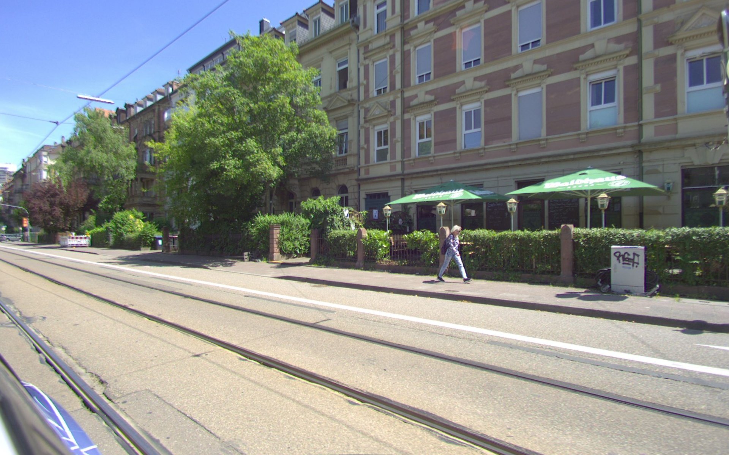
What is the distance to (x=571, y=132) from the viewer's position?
14742mm

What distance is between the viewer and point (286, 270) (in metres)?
13.5

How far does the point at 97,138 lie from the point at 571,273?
4225cm

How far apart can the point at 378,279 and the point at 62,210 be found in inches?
2169

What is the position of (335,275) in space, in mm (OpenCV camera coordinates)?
(-711, 1439, 11429)

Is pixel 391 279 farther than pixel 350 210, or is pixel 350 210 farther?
pixel 350 210

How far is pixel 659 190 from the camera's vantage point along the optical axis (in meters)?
12.8

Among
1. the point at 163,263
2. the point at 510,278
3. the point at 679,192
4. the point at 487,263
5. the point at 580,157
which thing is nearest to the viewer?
the point at 510,278

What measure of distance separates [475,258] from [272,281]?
19.9 ft

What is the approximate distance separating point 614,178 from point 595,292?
4330 millimetres

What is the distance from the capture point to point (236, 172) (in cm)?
1655

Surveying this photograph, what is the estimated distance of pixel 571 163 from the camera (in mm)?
14743

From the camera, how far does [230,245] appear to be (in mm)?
20329

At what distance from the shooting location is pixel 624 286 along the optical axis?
327 inches

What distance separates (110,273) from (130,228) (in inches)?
881

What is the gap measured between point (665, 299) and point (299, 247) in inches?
576

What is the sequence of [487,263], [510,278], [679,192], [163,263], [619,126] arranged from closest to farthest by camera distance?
[510,278] → [487,263] → [679,192] → [619,126] → [163,263]

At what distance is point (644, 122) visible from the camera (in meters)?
13.1

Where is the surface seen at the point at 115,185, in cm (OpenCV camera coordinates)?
(-2585, -419, 4019)

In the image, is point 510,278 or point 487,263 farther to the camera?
point 487,263

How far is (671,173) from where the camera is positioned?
12.6 meters

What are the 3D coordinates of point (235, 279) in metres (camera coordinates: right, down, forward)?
(-3.66, 1.53, 11.24)

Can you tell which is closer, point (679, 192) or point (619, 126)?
point (679, 192)
